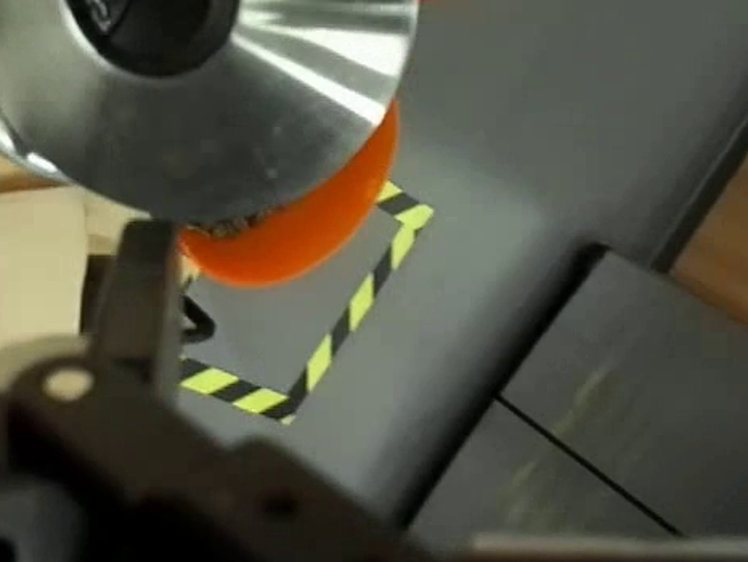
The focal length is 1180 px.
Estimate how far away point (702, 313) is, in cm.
250.4
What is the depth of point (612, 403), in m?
2.52
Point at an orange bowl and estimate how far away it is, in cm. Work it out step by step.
Position in the image: (259, 257)
Edge pixels: (204, 274), (391, 162)
Apparent size = √((391 − 204)² + (274 − 162)²) = 218 px
Physical size ≈ 10.6 cm
Depth = focal length × physical size ÷ apparent size = 1180 × 10.6 ÷ 218 = 57.4 cm
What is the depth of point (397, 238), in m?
2.34
